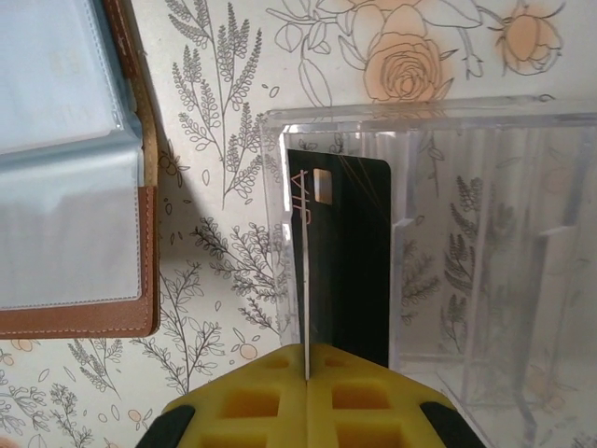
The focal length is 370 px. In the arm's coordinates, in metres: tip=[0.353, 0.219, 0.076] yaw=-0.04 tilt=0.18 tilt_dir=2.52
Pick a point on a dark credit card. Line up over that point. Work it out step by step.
Dark credit card: at (344, 271)
Spot straight below the gripper: (317, 303)
Gap right in the image ≈ 0.009 m
Gap up in the image ≈ 0.011 m
Image right, in the arm's axes = (cos(yaw), sin(yaw)) = (cos(-0.04), sin(-0.04)) = (0.999, -0.040)
Image up, in the arm's axes = (-sin(yaw), cos(yaw)) = (0.040, 0.999)
Move = gap right × image right + gap up × image up = 0.009 × (0.999, -0.040) + 0.011 × (0.040, 0.999) = (0.009, 0.011) m
New position = tip + move = (0.353, 0.219) + (0.009, 0.011) = (0.362, 0.230) m
Length of the move = √(0.009² + 0.011²) = 0.014 m
Already lined up (within 0.02 m)? 0.014 < 0.02, so yes
